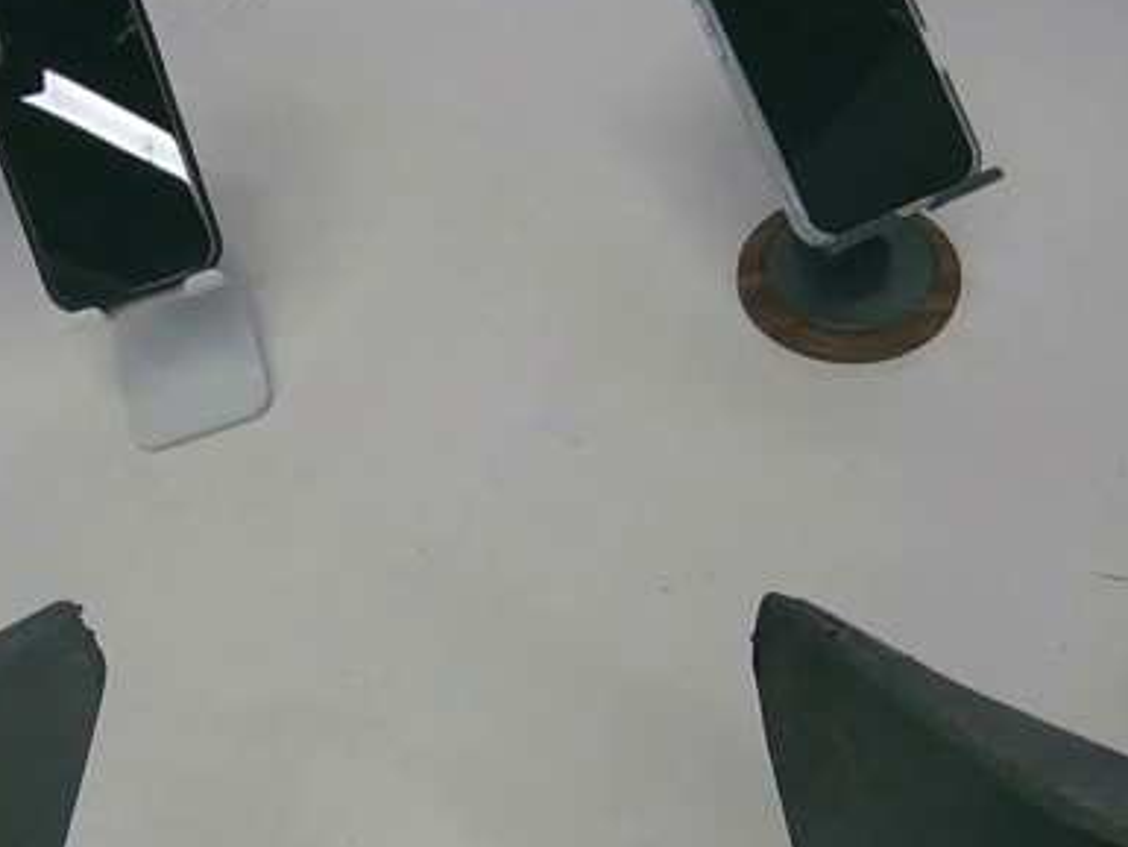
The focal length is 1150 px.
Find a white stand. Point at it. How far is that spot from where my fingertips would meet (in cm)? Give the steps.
Where the fingertips would meet: pixel (425, 628), depth ~ 14.9 cm
White stand: pixel (191, 370), depth ~ 53.9 cm
Forward = object depth - fingertip depth = 53.9 - 14.9 = 39.0 cm
Right of the fingertips ~ -11.4 cm
Down from the fingertips ~ -7.5 cm
Distance = sqrt(forward**2 + right**2 + down**2) = sqrt(39.0**2 + (-11.4)**2 + (-7.5)**2) = 41.3 cm
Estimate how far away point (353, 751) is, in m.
0.428
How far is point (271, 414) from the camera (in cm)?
51.8
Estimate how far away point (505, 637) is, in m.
0.442
